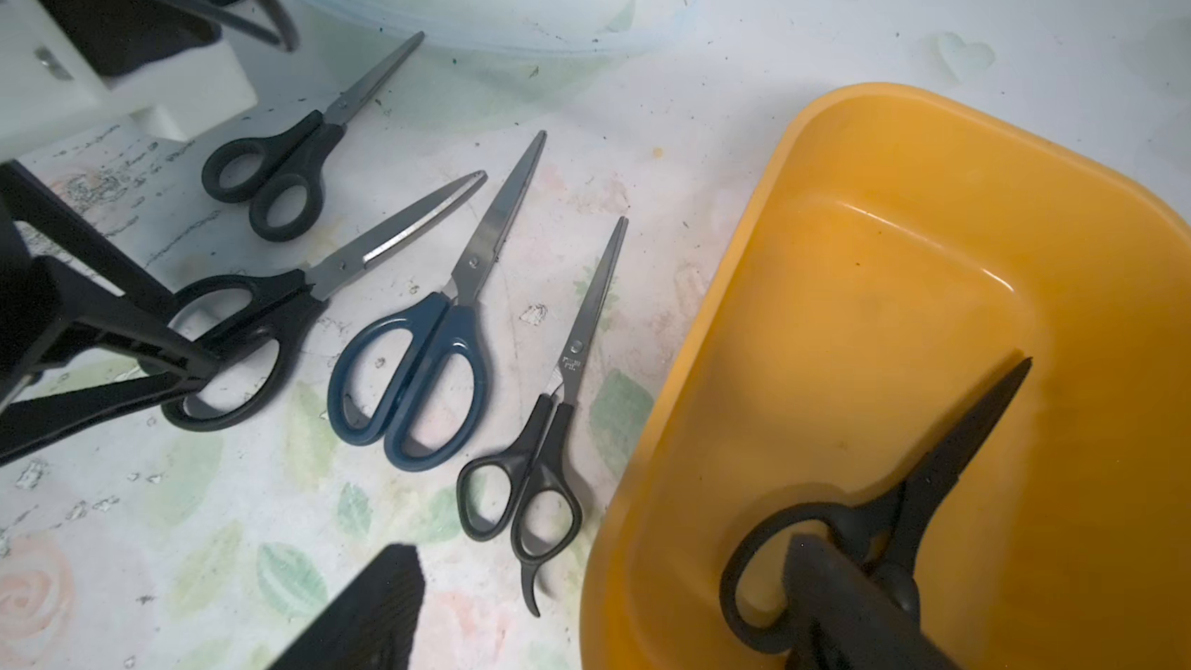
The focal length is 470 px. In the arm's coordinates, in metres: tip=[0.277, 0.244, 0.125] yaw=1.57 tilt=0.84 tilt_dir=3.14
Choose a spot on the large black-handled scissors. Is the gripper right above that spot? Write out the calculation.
Large black-handled scissors: pixel (895, 516)
Going straight down, the gripper lands at: (590, 520)
Offset right in the picture ≈ 0.124 m
Offset up in the picture ≈ 0.003 m
Picture right, in the arm's axes = (cos(yaw), sin(yaw)) = (cos(1.57), sin(1.57)) = (0.001, 1.000)
Picture up, in the arm's axes = (-sin(yaw), cos(yaw)) = (-1.000, 0.001)
Move = offset right * picture right + offset up * picture up = 0.124 * (0.001, 1.000) + 0.003 * (-1.000, 0.001) = (-0.003, 0.124) m
New position = tip + move = (0.277, 0.244) + (-0.003, 0.124) = (0.274, 0.368) m
Distance to move = sqrt((-0.003)^2 + 0.124^2) = 0.124 m
Lined up (within 0.02 m)? 0.124 >= 0.02, so no
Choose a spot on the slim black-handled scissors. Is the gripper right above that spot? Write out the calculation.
Slim black-handled scissors: pixel (530, 461)
Going straight down, the gripper lands at: (590, 520)
Offset right in the picture ≈ -0.027 m
Offset up in the picture ≈ 0.022 m
Picture right, in the arm's axes = (cos(yaw), sin(yaw)) = (cos(1.57), sin(1.57)) = (0.001, 1.000)
Picture up, in the arm's axes = (-sin(yaw), cos(yaw)) = (-1.000, 0.001)
Move = offset right * picture right + offset up * picture up = -0.027 * (0.001, 1.000) + 0.022 * (-1.000, 0.001) = (-0.022, -0.027) m
New position = tip + move = (0.277, 0.244) + (-0.022, -0.027) = (0.255, 0.217) m
Distance to move = sqrt((-0.022)^2 + (-0.027)^2) = 0.035 m
Lined up (within 0.02 m)? 0.035 >= 0.02, so no
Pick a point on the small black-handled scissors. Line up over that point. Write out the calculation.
Small black-handled scissors: pixel (290, 153)
Going straight down, the gripper lands at: (590, 520)
Offset right in the picture ≈ -0.160 m
Offset up in the picture ≈ 0.163 m
Picture right, in the arm's axes = (cos(yaw), sin(yaw)) = (cos(1.57), sin(1.57)) = (0.001, 1.000)
Picture up, in the arm's axes = (-sin(yaw), cos(yaw)) = (-1.000, 0.001)
Move = offset right * picture right + offset up * picture up = -0.160 * (0.001, 1.000) + 0.163 * (-1.000, 0.001) = (-0.163, -0.160) m
New position = tip + move = (0.277, 0.244) + (-0.163, -0.160) = (0.114, 0.084) m
Distance to move = sqrt((-0.163)^2 + (-0.160)^2) = 0.228 m
Lined up before the move (within 0.02 m)? 0.228 >= 0.02, so no
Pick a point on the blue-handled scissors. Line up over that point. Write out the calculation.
Blue-handled scissors: pixel (440, 317)
Going straight down, the gripper lands at: (590, 520)
Offset right in the picture ≈ -0.071 m
Offset up in the picture ≈ 0.080 m
Picture right, in the arm's axes = (cos(yaw), sin(yaw)) = (cos(1.57), sin(1.57)) = (0.001, 1.000)
Picture up, in the arm's axes = (-sin(yaw), cos(yaw)) = (-1.000, 0.001)
Move = offset right * picture right + offset up * picture up = -0.071 * (0.001, 1.000) + 0.080 * (-1.000, 0.001) = (-0.080, -0.071) m
New position = tip + move = (0.277, 0.244) + (-0.080, -0.071) = (0.197, 0.173) m
Distance to move = sqrt((-0.080)^2 + (-0.071)^2) = 0.107 m
Lined up before the move (within 0.02 m)? 0.107 >= 0.02, so no
